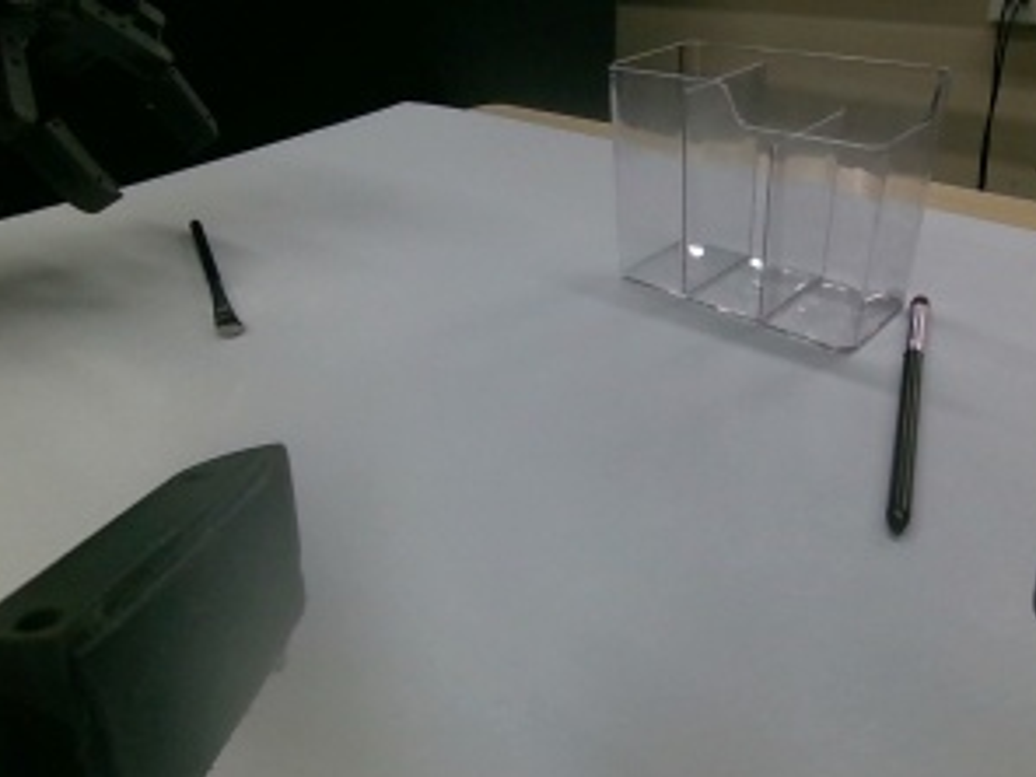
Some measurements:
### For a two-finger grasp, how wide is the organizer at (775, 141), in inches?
roughly 5.1 inches

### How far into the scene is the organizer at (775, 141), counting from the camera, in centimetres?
roughly 28.5 centimetres

